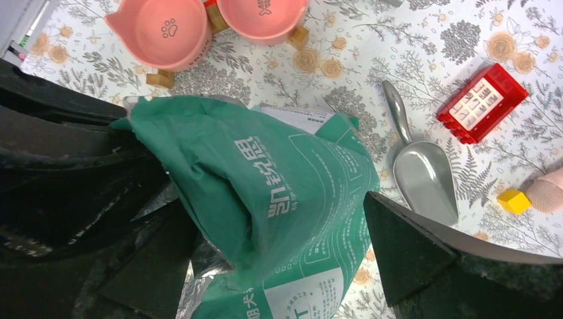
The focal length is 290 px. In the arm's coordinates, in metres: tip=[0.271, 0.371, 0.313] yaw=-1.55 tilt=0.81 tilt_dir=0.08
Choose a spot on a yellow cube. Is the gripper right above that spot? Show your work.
Yellow cube: at (514, 203)
Going straight down, the gripper lands at: (282, 198)
Gap right in the picture: about 0.320 m
Gap up in the picture: about -0.061 m
Picture right, in the arm's axes = (cos(yaw), sin(yaw)) = (cos(-1.55), sin(-1.55)) = (0.021, -1.000)
Picture up, in the arm's axes = (-sin(yaw), cos(yaw)) = (1.000, 0.021)
Move = gap right * picture right + gap up * picture up = 0.320 * (0.021, -1.000) + (-0.061) * (1.000, 0.021) = (-0.054, -0.321) m
Target = tip + move = (0.271, 0.371) + (-0.054, -0.321) = (0.217, 0.050) m
Distance to move = sqrt((-0.054)^2 + (-0.321)^2) = 0.326 m
Lined up (within 0.02 m)? 0.326 >= 0.02, so no
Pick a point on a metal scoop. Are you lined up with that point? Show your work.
Metal scoop: at (421, 165)
Going straight down, the gripper lands at: (282, 198)
Gap right in the picture: about 0.193 m
Gap up in the picture: about -0.008 m, ignoring height (the point only appears above the landing spot because of the viewpoint)
Picture right, in the arm's axes = (cos(yaw), sin(yaw)) = (cos(-1.55), sin(-1.55)) = (0.021, -1.000)
Picture up, in the arm's axes = (-sin(yaw), cos(yaw)) = (1.000, 0.021)
Move = gap right * picture right + gap up * picture up = 0.193 * (0.021, -1.000) + (-0.008) * (1.000, 0.021) = (-0.004, -0.193) m
Target = tip + move = (0.271, 0.371) + (-0.004, -0.193) = (0.267, 0.178) m
Distance to move = sqrt((-0.004)^2 + (-0.193)^2) = 0.193 m
Lined up (within 0.02 m)? 0.193 >= 0.02, so no
